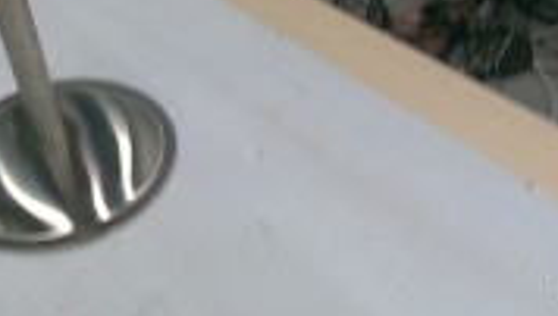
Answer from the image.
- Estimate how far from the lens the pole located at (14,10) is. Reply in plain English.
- The pole located at (14,10) is at a depth of 32.2 centimeters.
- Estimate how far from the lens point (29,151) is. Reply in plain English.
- Point (29,151) is at a depth of 39.5 centimeters.
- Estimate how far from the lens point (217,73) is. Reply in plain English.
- Point (217,73) is at a depth of 46.5 centimeters.
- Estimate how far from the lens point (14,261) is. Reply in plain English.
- Point (14,261) is at a depth of 34.9 centimeters.
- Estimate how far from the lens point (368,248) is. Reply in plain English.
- Point (368,248) is at a depth of 36.0 centimeters.
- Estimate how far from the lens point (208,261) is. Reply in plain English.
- Point (208,261) is at a depth of 35.2 centimeters.
